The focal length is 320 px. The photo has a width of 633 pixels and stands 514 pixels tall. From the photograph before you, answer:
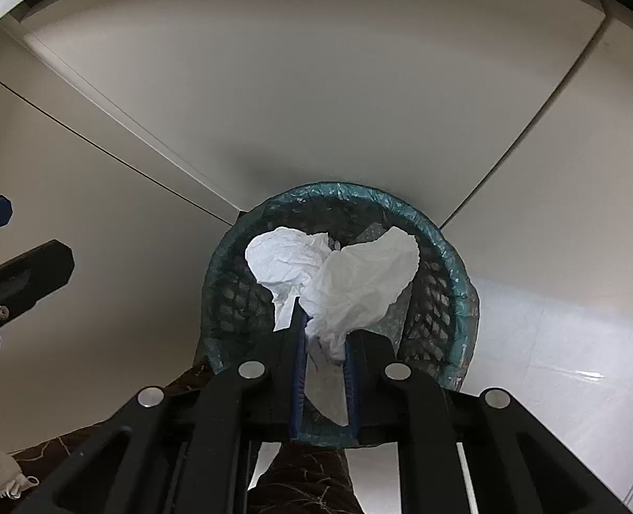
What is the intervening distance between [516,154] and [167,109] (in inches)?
11.97

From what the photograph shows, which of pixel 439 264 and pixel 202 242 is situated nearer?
pixel 439 264

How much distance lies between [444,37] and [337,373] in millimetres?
141

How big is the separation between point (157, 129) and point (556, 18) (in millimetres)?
403

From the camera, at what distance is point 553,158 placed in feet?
0.509

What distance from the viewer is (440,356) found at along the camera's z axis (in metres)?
0.303

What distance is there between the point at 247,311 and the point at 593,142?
387 millimetres

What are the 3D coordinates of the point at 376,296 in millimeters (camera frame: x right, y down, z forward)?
(21, 14, 113)

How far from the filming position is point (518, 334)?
27.49 inches

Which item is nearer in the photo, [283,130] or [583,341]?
[283,130]

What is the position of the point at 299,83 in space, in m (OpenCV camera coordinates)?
(-0.011, -0.105, 0.178)

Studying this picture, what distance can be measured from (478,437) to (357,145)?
0.227 m

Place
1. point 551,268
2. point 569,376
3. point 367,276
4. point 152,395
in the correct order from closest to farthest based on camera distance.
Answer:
1. point 152,395
2. point 367,276
3. point 551,268
4. point 569,376

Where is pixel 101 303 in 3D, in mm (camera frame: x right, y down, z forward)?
(-340, 81, 431)

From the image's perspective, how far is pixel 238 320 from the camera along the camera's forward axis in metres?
0.383

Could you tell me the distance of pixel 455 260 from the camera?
298mm

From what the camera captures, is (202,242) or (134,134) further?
(202,242)

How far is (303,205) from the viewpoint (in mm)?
356

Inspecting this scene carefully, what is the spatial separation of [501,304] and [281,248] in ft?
2.526

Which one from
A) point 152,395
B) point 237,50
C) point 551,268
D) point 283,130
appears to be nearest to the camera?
point 152,395

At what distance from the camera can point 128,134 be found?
37.7 centimetres

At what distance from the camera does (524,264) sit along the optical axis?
16.65 inches

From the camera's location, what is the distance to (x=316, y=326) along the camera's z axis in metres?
0.110
